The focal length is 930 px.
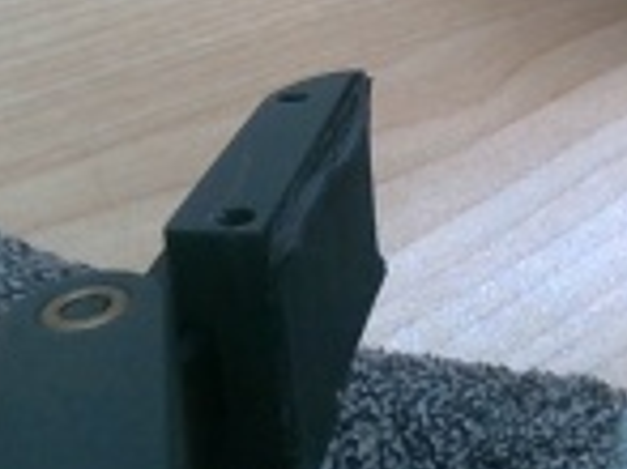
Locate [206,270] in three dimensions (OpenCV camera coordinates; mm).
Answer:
(-8, 3, 80)

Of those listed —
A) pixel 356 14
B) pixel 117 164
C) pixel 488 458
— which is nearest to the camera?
pixel 488 458

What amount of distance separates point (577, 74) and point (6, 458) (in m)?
0.16

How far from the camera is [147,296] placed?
0.265ft

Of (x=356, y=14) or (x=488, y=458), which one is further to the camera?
(x=356, y=14)

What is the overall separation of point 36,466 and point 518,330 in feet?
0.38

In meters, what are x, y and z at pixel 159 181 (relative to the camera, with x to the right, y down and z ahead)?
(-0.027, -0.010, 0.179)

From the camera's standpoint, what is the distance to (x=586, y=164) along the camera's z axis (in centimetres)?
18.6

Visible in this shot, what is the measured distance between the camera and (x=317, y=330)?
0.09 meters

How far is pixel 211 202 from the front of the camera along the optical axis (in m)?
0.08

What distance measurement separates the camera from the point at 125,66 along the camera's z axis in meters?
0.19

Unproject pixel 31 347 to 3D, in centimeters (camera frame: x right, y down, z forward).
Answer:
(-2.0, 0.8, 7.7)

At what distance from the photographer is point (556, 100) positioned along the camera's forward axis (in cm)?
19.3

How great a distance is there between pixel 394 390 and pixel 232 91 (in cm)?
7.3

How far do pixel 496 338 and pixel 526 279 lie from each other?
1.4cm

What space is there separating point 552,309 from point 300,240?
0.10 metres

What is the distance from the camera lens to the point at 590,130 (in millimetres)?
190

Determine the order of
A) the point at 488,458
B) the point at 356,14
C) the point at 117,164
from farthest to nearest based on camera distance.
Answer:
1. the point at 356,14
2. the point at 117,164
3. the point at 488,458

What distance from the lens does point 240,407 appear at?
0.08 m

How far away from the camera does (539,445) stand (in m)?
0.14

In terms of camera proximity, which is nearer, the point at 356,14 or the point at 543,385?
the point at 543,385

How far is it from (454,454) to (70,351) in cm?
8.0
